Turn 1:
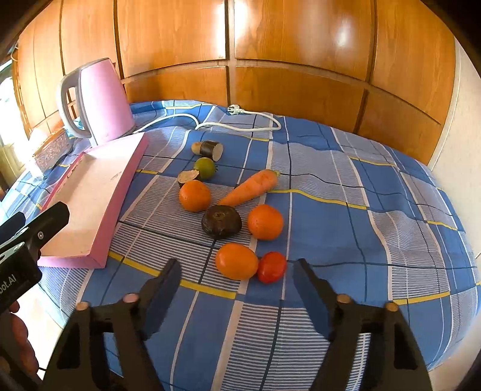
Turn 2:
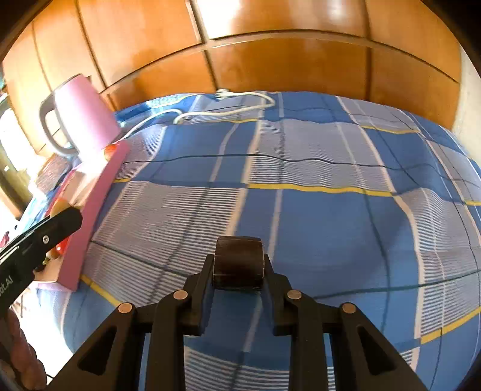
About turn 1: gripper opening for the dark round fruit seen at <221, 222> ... 4.4 centimeters
